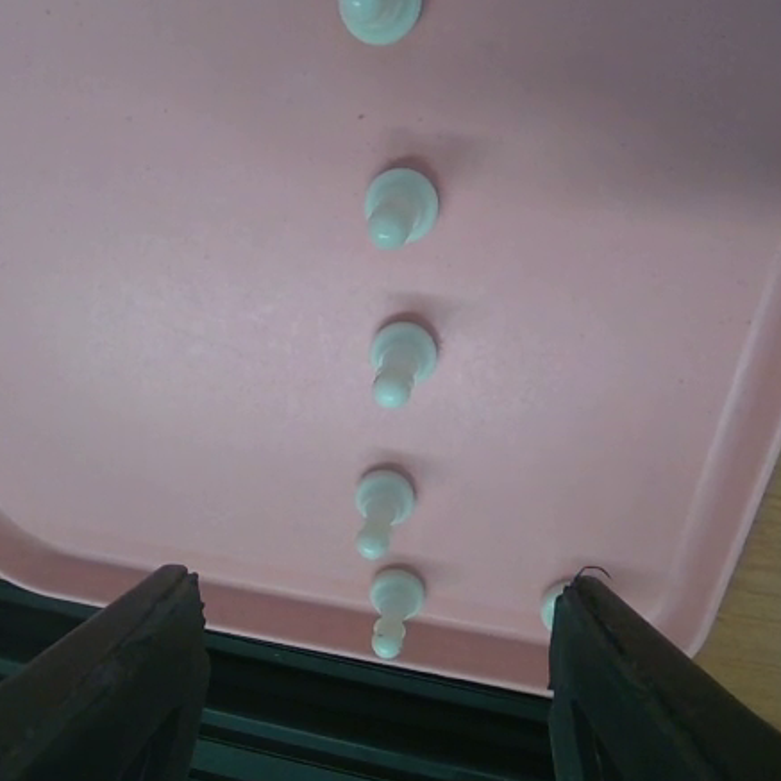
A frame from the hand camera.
Input: Alignment to the pink tray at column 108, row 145, two components please: lateral and vertical. (in centimeters) No need to be exact. Just the number. Positive means right and down.
Output: -6, -5
Input: Is the white pawn at column 397, row 588 less than 8.4 cm from where the fingers end?
Output: No
Input: The pink tray — depth? (in centimeters) No need to be exact. Just the number.
Output: 16
